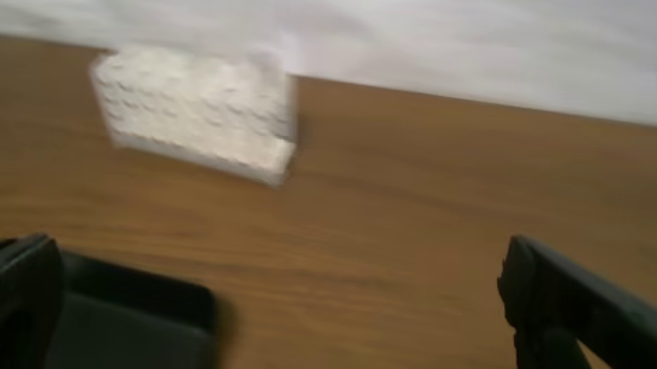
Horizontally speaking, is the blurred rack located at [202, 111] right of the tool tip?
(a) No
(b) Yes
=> (a)
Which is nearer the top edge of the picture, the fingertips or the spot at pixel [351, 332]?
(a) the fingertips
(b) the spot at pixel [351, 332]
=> (a)
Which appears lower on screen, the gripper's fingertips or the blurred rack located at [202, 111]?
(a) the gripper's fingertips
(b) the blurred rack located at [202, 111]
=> (a)
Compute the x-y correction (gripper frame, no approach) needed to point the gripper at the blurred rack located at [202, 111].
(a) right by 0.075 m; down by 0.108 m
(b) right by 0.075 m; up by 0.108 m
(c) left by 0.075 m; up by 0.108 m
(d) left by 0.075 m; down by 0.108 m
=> (d)
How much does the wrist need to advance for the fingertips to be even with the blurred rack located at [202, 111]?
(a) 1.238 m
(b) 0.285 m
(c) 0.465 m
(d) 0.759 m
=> (b)
